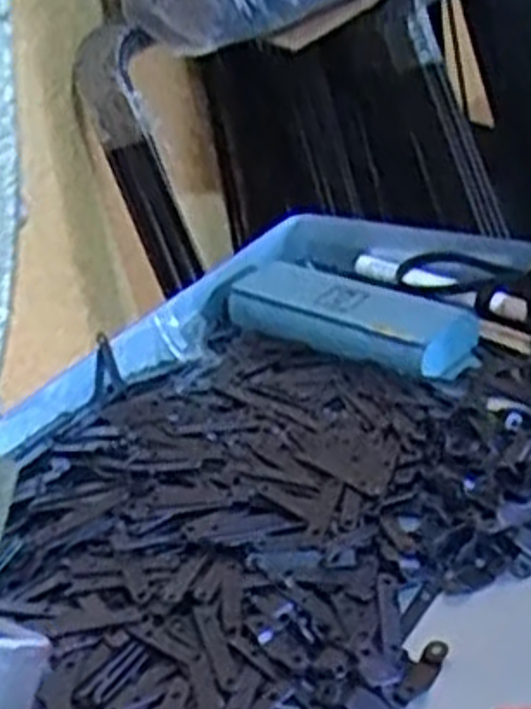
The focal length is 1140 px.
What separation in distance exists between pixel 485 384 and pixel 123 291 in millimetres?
1124

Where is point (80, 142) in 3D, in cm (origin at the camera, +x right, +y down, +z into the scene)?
(-25.2, -28.8, 161.0)

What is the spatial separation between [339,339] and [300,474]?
137 millimetres

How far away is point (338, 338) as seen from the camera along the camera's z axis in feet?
2.242

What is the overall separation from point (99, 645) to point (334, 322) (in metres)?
0.277

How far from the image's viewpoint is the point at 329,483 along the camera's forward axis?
559mm

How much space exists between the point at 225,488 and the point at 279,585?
7.6cm

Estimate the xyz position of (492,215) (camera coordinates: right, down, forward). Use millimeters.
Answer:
(326, -199, 1642)

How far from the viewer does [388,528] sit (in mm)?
531

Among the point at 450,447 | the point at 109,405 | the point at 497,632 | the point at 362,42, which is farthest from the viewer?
the point at 362,42

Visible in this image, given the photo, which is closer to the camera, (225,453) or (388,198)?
(225,453)

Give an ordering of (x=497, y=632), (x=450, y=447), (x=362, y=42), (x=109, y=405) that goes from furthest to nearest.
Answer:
1. (x=362, y=42)
2. (x=109, y=405)
3. (x=450, y=447)
4. (x=497, y=632)

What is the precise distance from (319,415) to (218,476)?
7.7 cm

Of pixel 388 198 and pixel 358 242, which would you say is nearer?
pixel 358 242

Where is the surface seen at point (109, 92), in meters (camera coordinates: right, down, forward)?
(-0.194, -0.328, 1.482)

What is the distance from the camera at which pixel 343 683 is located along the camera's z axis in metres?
0.451

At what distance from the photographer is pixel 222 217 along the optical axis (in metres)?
1.832

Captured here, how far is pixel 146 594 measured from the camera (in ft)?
1.661

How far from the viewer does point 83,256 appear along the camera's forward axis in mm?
1640

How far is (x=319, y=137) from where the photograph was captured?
1634mm

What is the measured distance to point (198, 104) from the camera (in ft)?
5.811

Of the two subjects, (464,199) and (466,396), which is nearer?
(466,396)

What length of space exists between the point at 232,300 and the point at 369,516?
0.814ft
